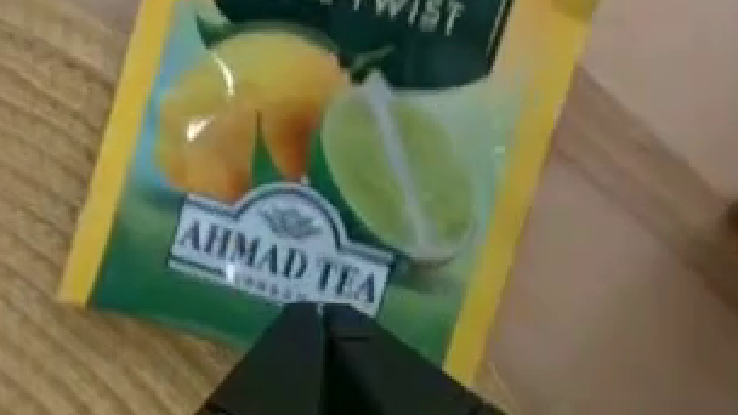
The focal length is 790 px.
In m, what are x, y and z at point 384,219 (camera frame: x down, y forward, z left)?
(0.002, 0.118, -0.002)

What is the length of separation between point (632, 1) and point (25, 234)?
10.4 cm

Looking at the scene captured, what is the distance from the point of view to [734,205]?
12.6 cm

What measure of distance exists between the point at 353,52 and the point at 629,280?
54mm

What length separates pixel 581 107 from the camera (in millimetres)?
127

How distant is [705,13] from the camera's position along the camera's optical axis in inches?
4.98

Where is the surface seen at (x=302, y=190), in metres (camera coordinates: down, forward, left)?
(-0.003, 0.117, 0.010)

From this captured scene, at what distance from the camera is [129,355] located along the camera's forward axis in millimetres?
127

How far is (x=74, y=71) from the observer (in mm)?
128

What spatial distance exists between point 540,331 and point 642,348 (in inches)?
0.60

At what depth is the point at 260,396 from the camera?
0.249 ft

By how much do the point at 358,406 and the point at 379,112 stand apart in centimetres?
4.7

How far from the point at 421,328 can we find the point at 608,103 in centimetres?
4.5

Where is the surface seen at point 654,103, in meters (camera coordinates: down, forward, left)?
(-0.016, 0.127, -0.042)

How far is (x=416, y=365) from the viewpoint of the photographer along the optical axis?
0.087 meters

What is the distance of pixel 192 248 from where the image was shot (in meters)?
0.118

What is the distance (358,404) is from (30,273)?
0.071m

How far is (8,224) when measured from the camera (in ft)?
0.419
